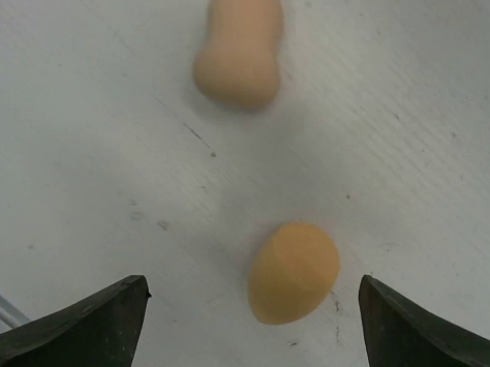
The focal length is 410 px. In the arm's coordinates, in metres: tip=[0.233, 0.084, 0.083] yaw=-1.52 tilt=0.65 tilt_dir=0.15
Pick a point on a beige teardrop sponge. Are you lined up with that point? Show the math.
Beige teardrop sponge: pixel (295, 270)
Where the gripper would land if lowered straight down: (264, 249)
Gap right in the picture ≈ 0.015 m
Gap up in the picture ≈ -0.008 m
Picture right, in the arm's axes = (cos(yaw), sin(yaw)) = (cos(-1.52), sin(-1.52)) = (0.051, -0.999)
Picture up, in the arm's axes = (-sin(yaw), cos(yaw)) = (0.999, 0.051)
Move = gap right * picture right + gap up * picture up = 0.015 * (0.051, -0.999) + (-0.008) * (0.999, 0.051) = (-0.007, -0.015) m
Target = tip + move = (0.233, 0.084) + (-0.007, -0.015) = (0.226, 0.069) m
Distance to move = sqrt((-0.007)^2 + (-0.015)^2) = 0.017 m
Lined up (within 0.02 m)? 0.017 < 0.02, so yes
